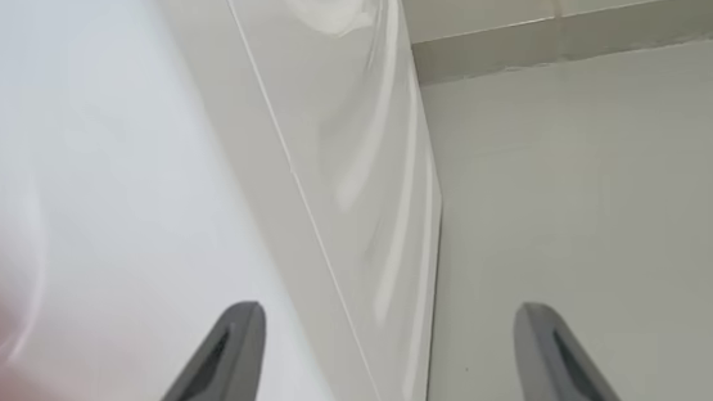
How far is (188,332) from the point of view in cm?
27.6

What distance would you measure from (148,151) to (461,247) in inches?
17.74

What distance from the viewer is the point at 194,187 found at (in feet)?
0.732

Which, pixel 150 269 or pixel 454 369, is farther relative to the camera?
pixel 454 369

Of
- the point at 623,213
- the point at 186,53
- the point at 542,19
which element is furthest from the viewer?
the point at 542,19

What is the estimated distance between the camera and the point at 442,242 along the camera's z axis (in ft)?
2.099

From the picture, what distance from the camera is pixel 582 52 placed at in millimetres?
811

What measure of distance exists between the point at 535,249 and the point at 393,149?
0.209 m

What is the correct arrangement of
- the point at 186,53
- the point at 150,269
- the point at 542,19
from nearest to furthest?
the point at 186,53
the point at 150,269
the point at 542,19

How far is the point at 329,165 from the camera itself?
0.319m

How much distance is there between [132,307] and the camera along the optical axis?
0.271 meters

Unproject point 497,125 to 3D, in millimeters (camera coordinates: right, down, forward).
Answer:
(170, -90, 761)

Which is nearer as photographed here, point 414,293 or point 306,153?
point 306,153

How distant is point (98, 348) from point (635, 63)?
0.708 metres

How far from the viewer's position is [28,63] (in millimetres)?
202

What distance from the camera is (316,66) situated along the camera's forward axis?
0.312 m

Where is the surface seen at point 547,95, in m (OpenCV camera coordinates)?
(0.235, -0.128, 0.778)

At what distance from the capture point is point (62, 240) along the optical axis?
25.0cm

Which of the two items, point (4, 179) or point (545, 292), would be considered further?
point (545, 292)

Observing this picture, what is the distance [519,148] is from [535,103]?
0.089m

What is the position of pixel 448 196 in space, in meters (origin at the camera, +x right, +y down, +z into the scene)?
(0.101, -0.004, 0.690)

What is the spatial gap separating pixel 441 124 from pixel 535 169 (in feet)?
0.519

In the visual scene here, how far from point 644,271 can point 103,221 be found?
18.02 inches
